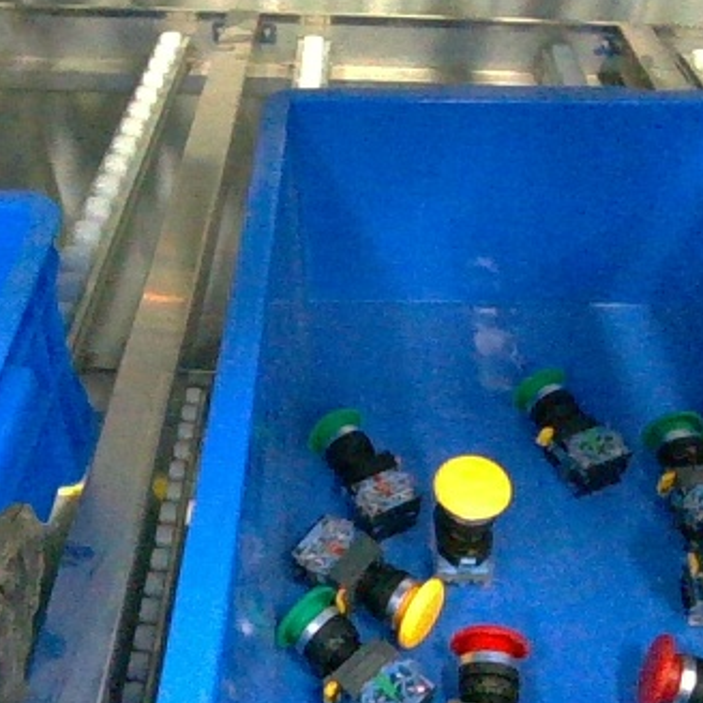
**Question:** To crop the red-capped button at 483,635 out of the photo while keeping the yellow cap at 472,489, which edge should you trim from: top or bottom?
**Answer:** bottom

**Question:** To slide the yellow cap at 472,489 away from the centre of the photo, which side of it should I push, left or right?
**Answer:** left

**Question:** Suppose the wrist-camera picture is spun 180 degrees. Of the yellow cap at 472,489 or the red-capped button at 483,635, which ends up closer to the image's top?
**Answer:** the red-capped button

